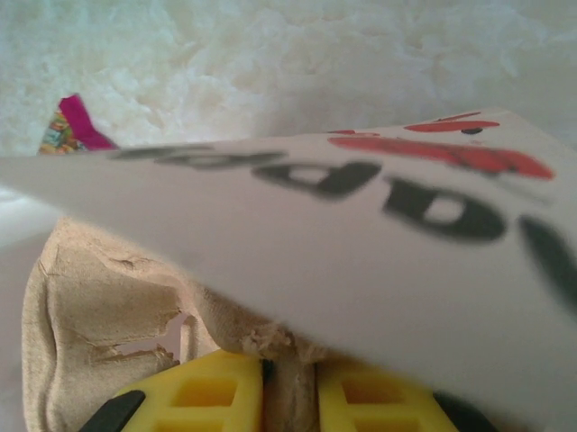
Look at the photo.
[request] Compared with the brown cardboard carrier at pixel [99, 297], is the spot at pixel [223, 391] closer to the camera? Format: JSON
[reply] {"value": true}
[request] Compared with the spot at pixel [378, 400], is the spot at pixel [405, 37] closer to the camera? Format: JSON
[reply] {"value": false}
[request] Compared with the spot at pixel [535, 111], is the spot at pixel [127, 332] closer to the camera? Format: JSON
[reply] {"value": true}
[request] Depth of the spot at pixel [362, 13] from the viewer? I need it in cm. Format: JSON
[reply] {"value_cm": 28.5}
